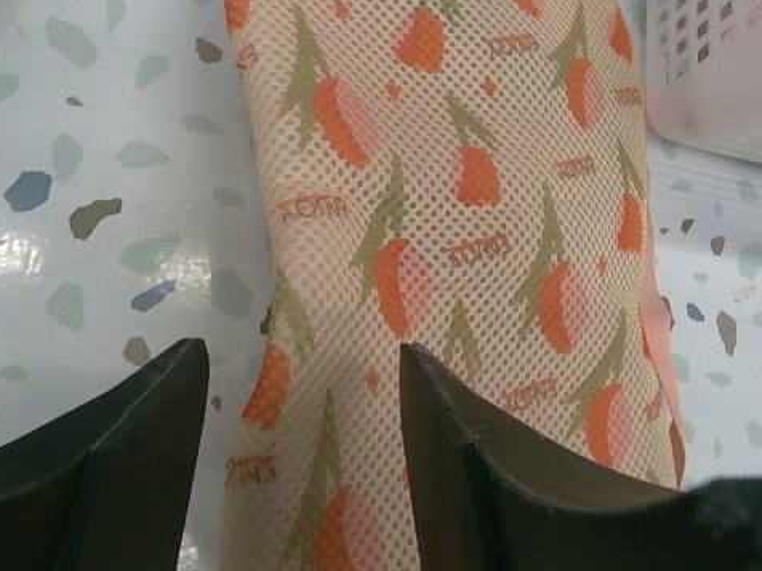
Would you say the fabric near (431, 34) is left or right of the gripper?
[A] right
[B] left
[A] right

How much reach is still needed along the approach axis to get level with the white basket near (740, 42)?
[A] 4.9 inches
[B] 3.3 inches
[A] 4.9 inches

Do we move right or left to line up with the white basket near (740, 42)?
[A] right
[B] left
[A] right

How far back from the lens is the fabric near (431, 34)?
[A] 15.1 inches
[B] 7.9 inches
[B] 7.9 inches

